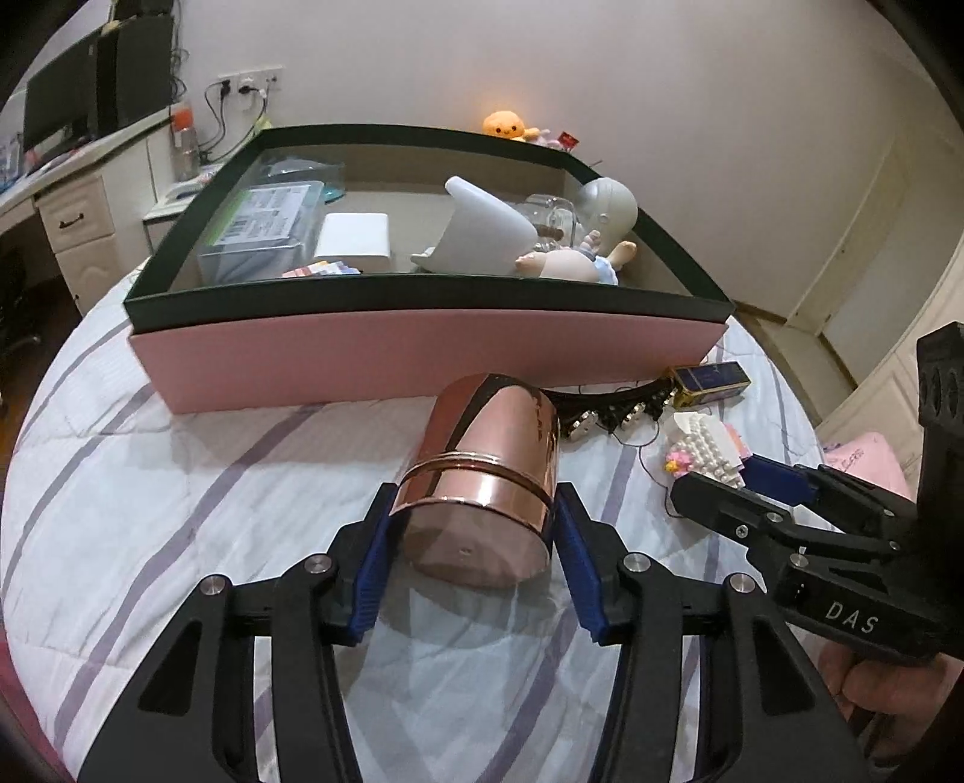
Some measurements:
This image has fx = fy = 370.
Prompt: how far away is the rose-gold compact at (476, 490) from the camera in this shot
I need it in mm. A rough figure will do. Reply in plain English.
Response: 90 millimeters.

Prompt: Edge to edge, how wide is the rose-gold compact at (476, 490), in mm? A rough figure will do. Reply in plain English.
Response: Something like 42 millimeters.

